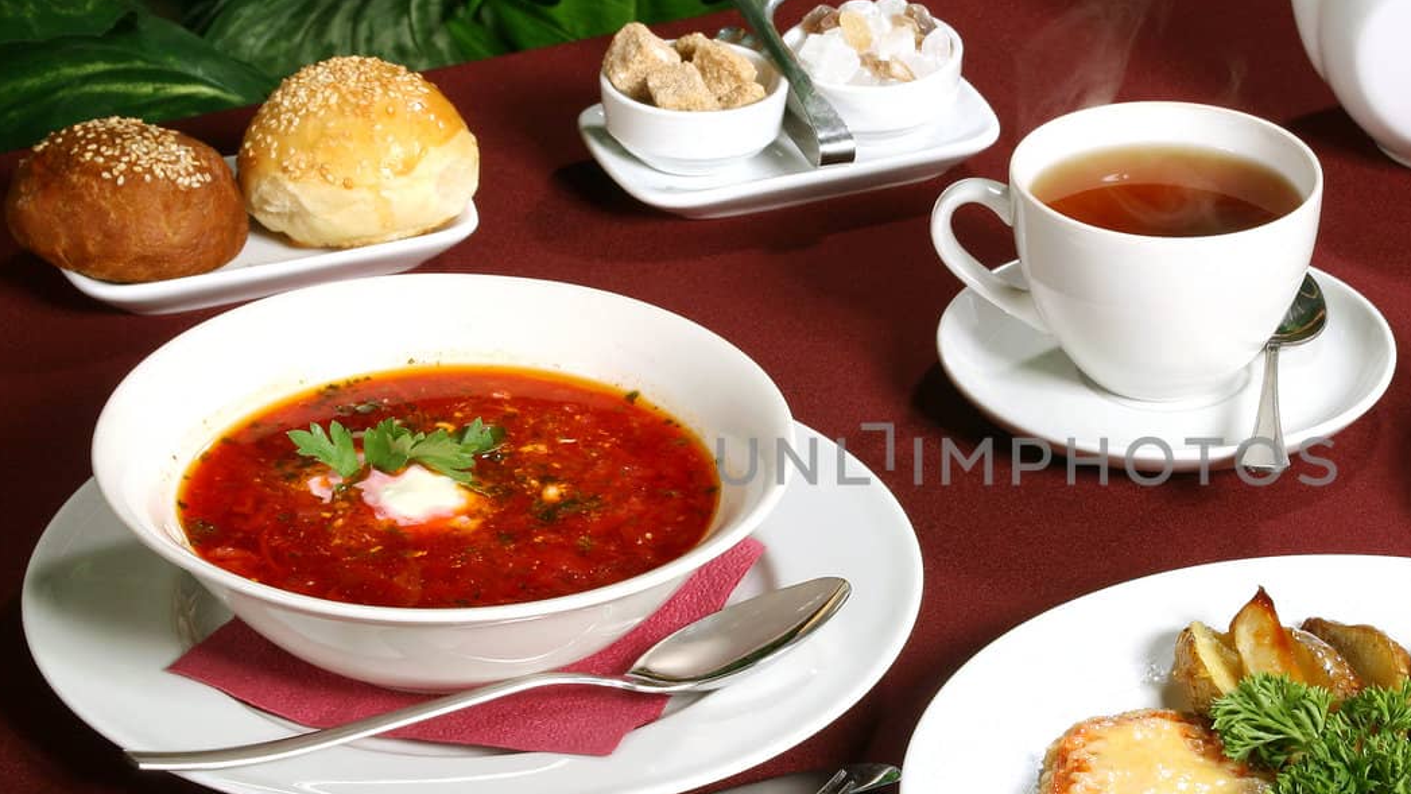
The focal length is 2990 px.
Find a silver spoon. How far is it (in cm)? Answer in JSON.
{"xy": [650, 673], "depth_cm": 81.2}
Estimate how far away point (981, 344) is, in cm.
100.4
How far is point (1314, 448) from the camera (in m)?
0.97
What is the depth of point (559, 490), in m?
0.86
